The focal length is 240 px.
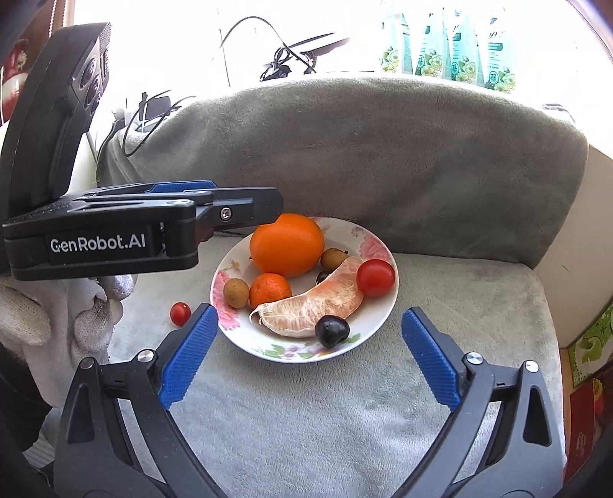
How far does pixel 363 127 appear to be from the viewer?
0.189 metres

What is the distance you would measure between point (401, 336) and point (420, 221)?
0.121m

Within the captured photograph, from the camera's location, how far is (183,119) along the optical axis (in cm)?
22.0

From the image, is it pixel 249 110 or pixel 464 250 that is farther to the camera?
pixel 464 250

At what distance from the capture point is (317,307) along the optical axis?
0.184 metres

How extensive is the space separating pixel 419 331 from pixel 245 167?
8.95 inches

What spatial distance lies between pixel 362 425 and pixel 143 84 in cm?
82.3

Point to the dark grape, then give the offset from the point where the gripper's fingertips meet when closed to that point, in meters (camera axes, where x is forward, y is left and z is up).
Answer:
(331, 330), offset (0.028, -0.016, -0.026)

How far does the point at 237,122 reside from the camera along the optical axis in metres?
0.212

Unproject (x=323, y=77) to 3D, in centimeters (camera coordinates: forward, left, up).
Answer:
(17.7, -1.4, 15.0)

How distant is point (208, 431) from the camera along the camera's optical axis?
0.131m

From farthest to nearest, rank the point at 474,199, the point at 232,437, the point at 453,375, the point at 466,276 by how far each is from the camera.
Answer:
the point at 466,276
the point at 474,199
the point at 232,437
the point at 453,375

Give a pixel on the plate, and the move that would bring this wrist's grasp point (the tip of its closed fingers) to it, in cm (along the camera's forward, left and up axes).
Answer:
(377, 320), offset (4.1, -5.3, -2.4)

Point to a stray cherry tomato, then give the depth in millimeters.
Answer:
[180,313], 210 millimeters

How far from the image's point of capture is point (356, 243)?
9.95 inches

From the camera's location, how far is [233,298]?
197 mm

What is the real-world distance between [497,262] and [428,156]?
0.166 m

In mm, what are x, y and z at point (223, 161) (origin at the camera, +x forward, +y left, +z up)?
(239, 93, 89)

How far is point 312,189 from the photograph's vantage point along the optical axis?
25.2 centimetres

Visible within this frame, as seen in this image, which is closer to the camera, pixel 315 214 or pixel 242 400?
pixel 242 400

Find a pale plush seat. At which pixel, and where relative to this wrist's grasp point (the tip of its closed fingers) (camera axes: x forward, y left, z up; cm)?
[326,414], offset (1.3, -1.3, -9.3)
